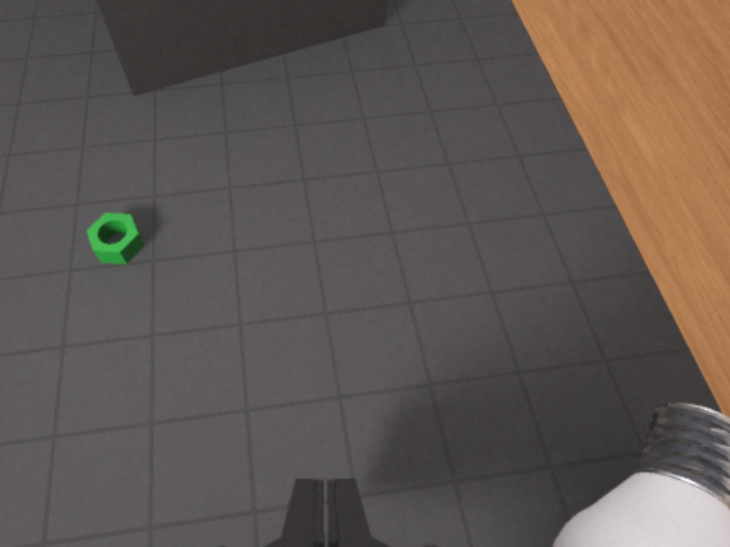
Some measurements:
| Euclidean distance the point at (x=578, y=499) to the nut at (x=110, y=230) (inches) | 8.3 |
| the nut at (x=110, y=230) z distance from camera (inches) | 8.7 |
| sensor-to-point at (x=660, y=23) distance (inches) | 53.8 |
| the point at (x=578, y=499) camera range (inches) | 7.5 |
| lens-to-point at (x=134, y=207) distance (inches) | 9.2 |
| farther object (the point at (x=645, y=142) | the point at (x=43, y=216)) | point at (x=645, y=142) |
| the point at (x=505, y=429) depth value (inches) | 7.9 |
